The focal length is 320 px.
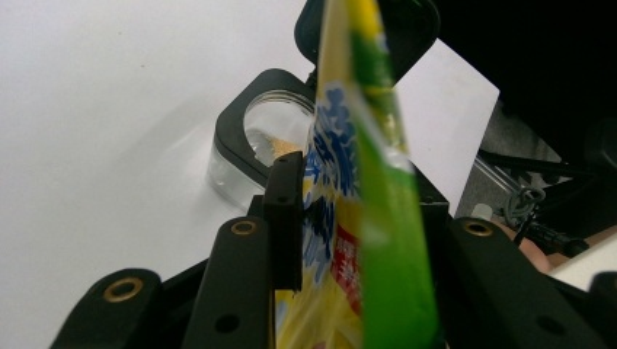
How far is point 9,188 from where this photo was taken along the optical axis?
0.204m

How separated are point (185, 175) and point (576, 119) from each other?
1457 mm

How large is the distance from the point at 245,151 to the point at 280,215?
4.16 inches

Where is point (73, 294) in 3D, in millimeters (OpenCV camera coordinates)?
(-148, 75, 197)

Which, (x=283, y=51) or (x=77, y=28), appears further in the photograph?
(x=283, y=51)

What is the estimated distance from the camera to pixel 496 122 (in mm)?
1414

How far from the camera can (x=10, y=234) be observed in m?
0.196

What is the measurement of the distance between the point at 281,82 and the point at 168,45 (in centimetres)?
14.0

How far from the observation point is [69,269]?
0.658 feet

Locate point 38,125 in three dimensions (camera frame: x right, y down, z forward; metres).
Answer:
(-0.192, -0.035, 0.222)

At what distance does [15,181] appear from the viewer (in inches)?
8.13

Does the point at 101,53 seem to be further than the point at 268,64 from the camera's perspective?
No

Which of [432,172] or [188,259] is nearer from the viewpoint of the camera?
[188,259]

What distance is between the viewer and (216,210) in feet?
0.809

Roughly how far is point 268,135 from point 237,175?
87 mm

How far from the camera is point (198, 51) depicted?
0.949 ft

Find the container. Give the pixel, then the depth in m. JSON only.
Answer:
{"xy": [262, 137], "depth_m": 0.277}

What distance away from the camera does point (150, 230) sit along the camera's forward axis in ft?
0.739
